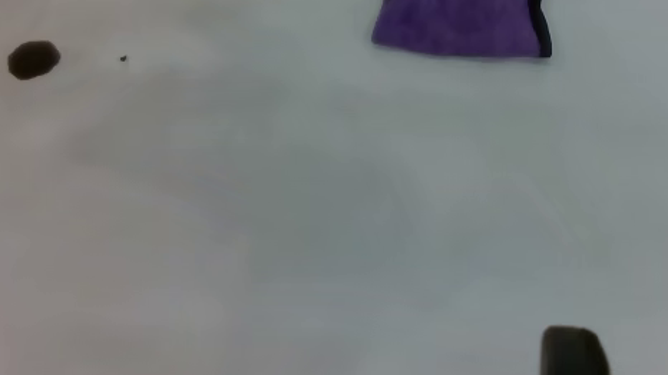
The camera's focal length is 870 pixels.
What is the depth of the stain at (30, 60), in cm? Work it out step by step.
Real span ~ 3.2 cm
Endpoints: (7, 60), (59, 60)
Span in pixels = 59 - 7 = 52 px
Depth = focal length * real span / span in pixels = 870 * 3.2 / 52 = 53.5 cm
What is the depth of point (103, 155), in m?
0.525
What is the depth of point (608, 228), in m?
0.513
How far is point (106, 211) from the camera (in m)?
0.507
